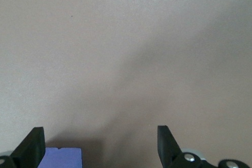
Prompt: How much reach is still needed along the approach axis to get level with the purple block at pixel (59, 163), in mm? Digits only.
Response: 49

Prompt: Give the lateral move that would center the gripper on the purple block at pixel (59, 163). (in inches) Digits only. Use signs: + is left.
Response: 2.0

